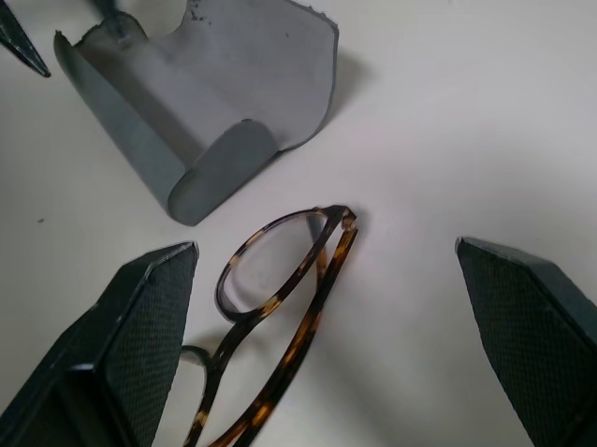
Need the camera-distance difference: the surface at (345, 353) minus the surface at (486, 297). Answer in a sentence. Taking the surface at (486, 297) as the reference, the surface at (345, 353) is farther away by 43 mm.
What's the depth of the surface at (207, 217) in this frame? Answer in a sentence. From where the picture was taken, the surface at (207, 217) is about 172 mm away.
What is the depth value of the surface at (347, 281)? Answer in a sentence. From the viewpoint of this photo, the surface at (347, 281) is 144 mm away.
The surface at (345, 353) and the surface at (207, 217): distance? Answer in a sentence. The actual distance between the surface at (345, 353) and the surface at (207, 217) is close to 87 mm.
